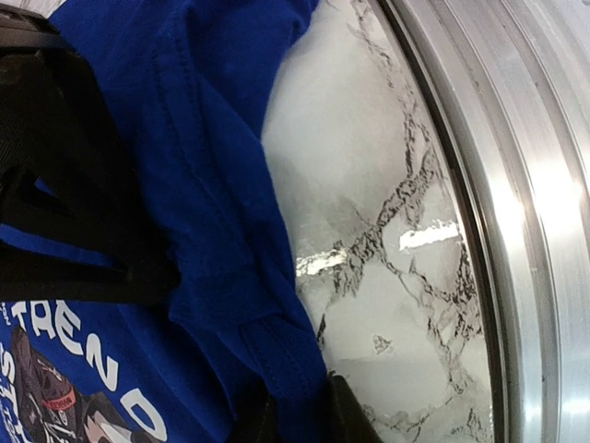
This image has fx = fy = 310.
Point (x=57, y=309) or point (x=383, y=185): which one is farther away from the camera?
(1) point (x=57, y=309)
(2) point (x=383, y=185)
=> 1
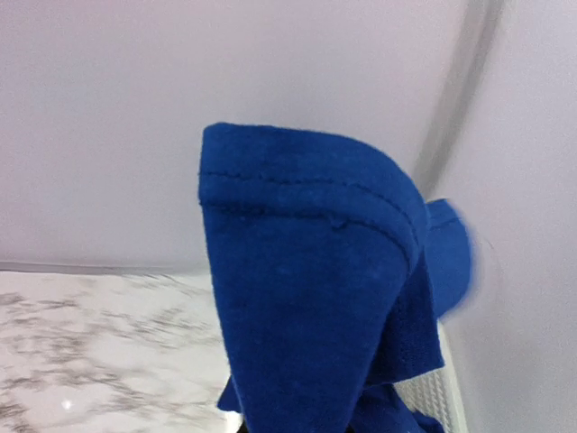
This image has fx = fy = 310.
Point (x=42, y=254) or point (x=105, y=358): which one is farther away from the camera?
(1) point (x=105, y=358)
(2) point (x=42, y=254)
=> 2
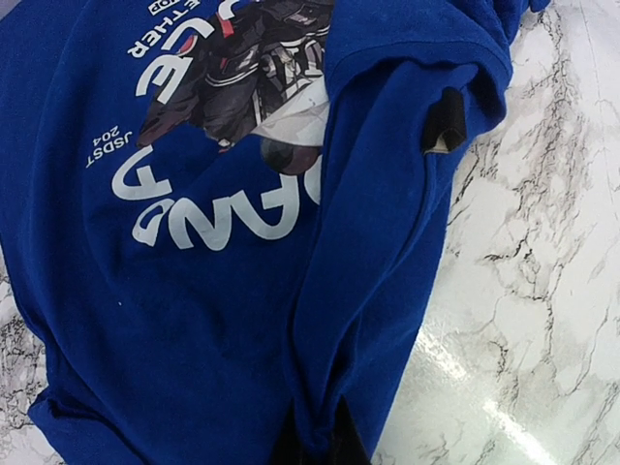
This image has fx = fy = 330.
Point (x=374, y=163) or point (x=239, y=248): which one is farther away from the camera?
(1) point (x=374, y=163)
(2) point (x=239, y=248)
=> 2
